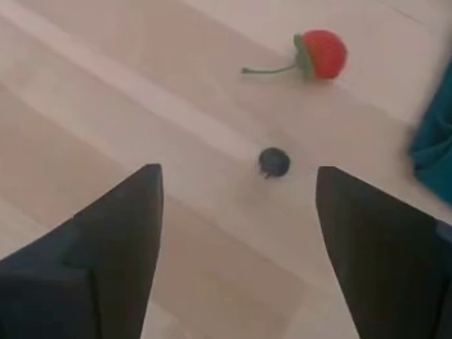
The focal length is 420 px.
1. Reading across the image the way English is read, which one comes later, the small red berry at (320, 61) or the green stem at (246, 70)?
the small red berry
2. Suppose this picture is shown in a mirrored, selfie-style preview. Does the small red berry at (320, 61) appear on the right or left side of the green stem at (246, 70)?
left
